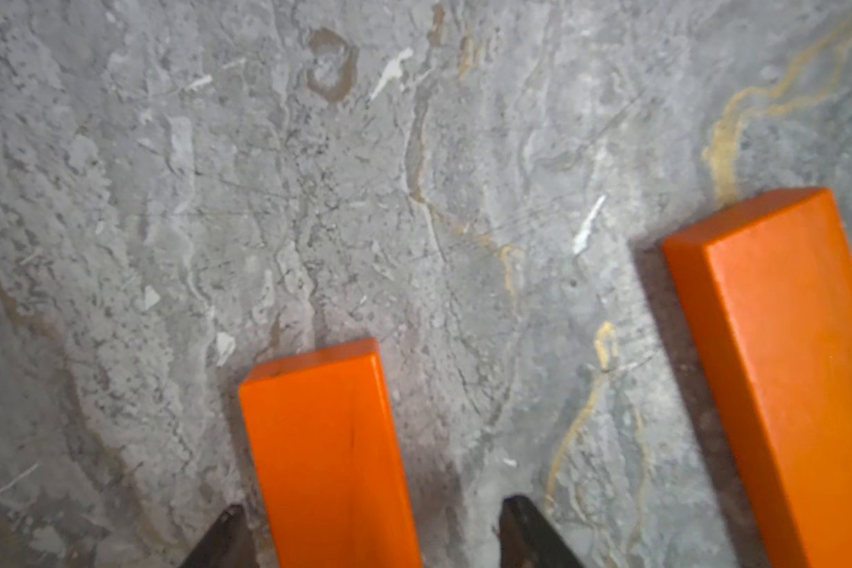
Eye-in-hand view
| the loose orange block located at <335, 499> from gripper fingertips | 1cm. |
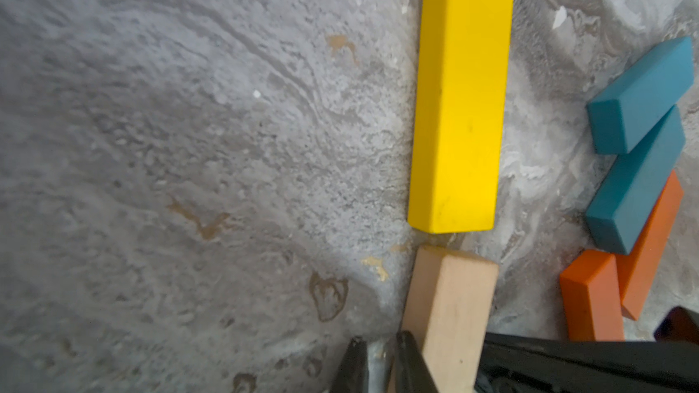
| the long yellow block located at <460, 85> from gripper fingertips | 8cm. |
